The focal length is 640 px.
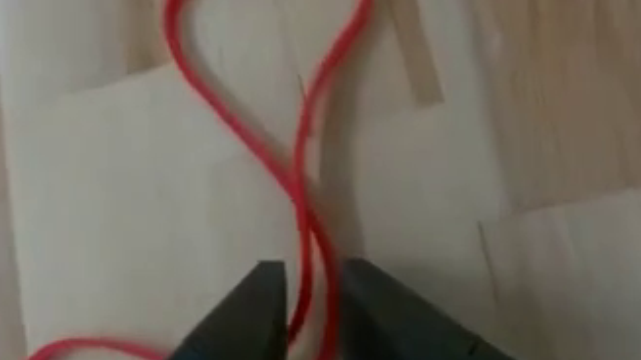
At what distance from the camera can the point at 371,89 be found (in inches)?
4.60

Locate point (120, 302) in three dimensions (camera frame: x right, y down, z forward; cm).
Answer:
(-3.9, 2.4, 12.0)

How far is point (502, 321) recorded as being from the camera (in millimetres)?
106

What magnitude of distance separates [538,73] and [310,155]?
0.041 meters

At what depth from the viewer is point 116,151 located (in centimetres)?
12.6

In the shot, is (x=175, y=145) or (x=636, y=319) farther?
(x=175, y=145)

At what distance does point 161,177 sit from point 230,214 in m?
0.016

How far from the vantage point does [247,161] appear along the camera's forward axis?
0.120m

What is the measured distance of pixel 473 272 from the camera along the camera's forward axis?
0.108 metres

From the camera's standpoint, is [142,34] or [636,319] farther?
[142,34]

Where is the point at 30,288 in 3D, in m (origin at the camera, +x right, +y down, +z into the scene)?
(-0.060, 0.022, 0.125)

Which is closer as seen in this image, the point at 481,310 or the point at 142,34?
the point at 481,310

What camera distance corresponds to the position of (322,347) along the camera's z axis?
112 mm

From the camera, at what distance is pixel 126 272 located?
0.397 ft

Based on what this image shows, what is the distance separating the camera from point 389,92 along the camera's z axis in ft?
0.381

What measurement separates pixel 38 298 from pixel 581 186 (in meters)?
0.103

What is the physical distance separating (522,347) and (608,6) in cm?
5.8
